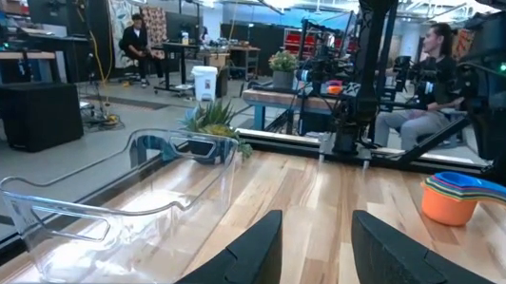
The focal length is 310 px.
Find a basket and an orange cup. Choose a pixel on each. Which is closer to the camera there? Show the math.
Basket: at (148, 178), depth ≈ 57.4 cm
Orange cup: at (448, 211), depth ≈ 50.1 cm
Compare the depths: 50.1 < 57.4
Answer: orange cup
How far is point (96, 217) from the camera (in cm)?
26.6
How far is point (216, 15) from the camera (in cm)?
430.5
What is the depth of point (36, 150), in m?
2.68
